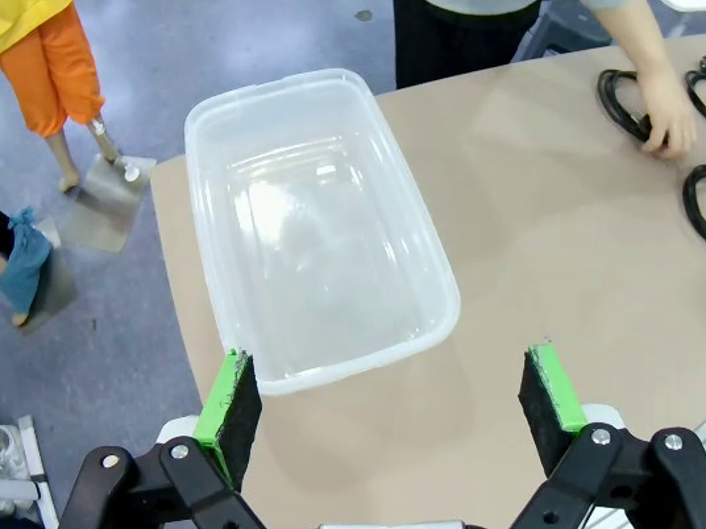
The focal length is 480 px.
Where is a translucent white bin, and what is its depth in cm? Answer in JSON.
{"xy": [331, 283], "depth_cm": 52.8}
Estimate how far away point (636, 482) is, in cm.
8.6
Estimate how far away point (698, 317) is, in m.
0.544
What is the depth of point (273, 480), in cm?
43.2
